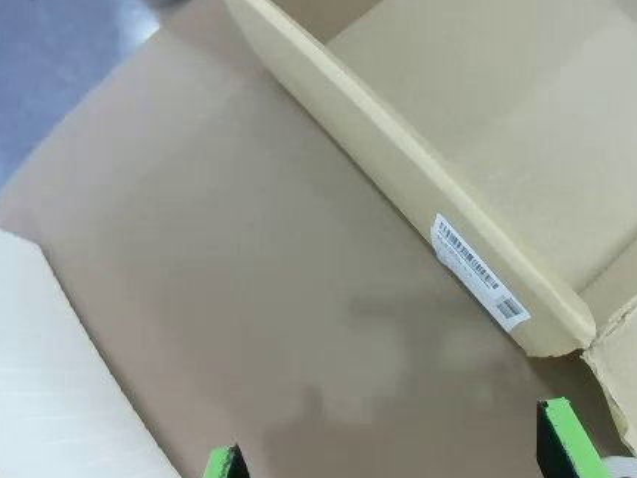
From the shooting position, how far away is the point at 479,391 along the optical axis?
0.841ft

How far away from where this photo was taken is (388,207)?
11.19 inches

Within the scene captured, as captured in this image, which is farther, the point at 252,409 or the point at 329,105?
the point at 252,409

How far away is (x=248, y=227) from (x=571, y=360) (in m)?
0.19

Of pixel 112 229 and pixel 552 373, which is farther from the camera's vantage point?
pixel 112 229

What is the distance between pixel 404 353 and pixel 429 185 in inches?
4.89

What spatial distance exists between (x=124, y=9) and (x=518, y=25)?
4.811ft

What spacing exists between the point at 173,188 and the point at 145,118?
0.05 m

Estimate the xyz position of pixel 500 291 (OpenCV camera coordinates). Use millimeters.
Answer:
(66, 19, 186)

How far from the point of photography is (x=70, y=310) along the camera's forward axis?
0.31m

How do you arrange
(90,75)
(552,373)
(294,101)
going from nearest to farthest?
(552,373) < (294,101) < (90,75)

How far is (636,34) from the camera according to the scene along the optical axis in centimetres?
27.4

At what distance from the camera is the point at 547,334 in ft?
0.55

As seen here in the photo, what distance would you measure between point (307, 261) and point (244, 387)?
7.7 centimetres

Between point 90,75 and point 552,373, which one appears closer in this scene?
point 552,373

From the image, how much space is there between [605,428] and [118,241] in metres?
0.30

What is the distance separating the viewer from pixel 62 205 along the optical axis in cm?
33.0

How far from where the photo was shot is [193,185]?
311 millimetres

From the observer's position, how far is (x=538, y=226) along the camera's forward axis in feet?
0.87

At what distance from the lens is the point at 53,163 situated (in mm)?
338

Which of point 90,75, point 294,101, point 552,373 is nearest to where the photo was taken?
point 552,373

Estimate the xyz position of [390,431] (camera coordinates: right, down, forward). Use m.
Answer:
(0.036, 0.100, 0.262)

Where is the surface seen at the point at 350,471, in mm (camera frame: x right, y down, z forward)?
(16, 122, 262)
